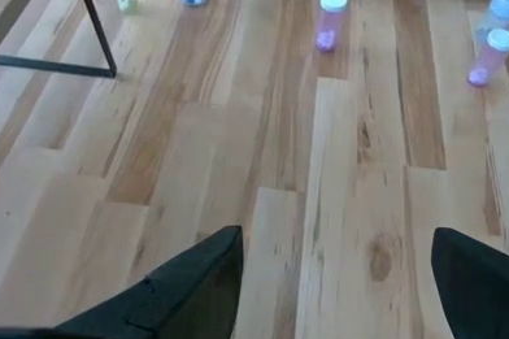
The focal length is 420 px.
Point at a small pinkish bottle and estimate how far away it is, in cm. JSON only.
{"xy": [500, 43], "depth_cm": 41.9}
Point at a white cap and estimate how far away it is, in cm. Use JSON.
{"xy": [333, 0], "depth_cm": 42.6}
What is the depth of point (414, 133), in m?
0.423
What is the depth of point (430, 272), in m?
0.350
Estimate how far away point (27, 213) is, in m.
0.341
